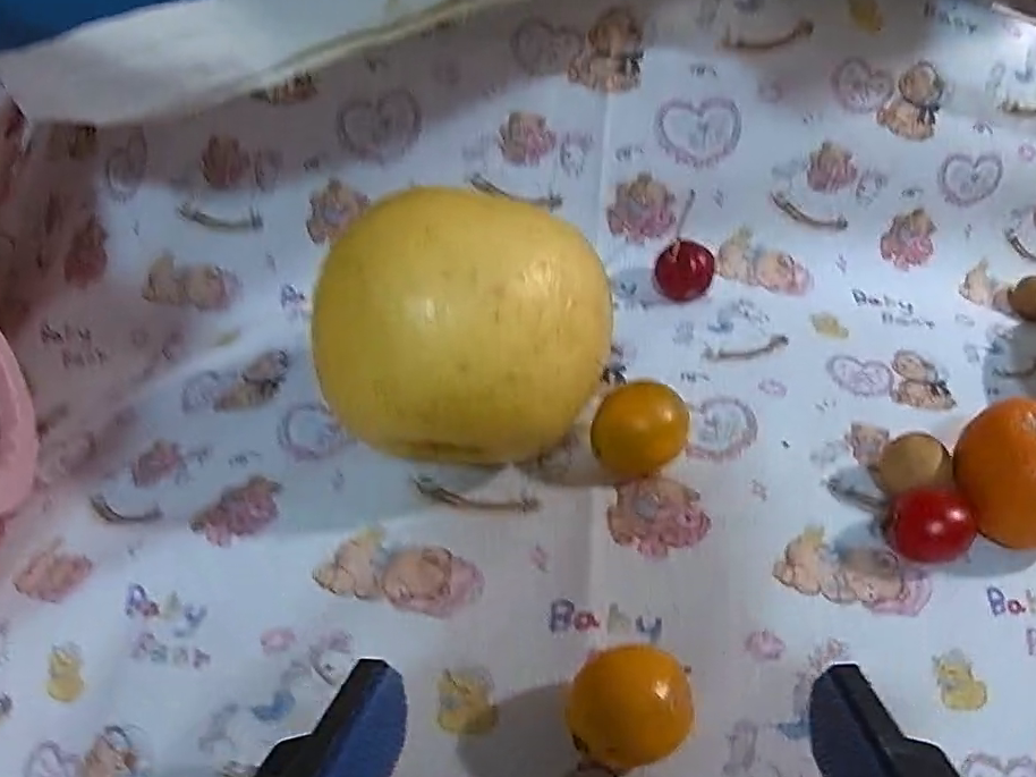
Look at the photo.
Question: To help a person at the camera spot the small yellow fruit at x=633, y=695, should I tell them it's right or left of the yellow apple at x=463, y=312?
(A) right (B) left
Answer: (A)

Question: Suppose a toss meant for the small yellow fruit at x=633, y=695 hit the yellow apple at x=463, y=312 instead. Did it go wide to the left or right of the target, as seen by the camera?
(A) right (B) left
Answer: (B)

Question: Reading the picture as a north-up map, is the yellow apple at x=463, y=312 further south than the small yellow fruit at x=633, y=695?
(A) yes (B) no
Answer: (B)

